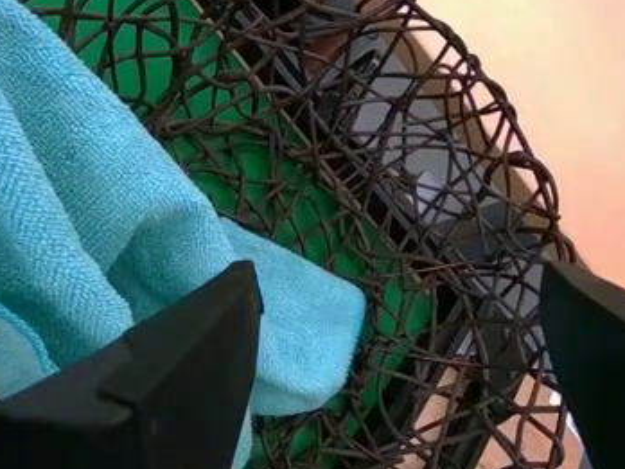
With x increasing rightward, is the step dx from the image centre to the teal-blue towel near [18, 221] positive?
No
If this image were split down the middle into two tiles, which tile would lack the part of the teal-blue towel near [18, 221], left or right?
Right
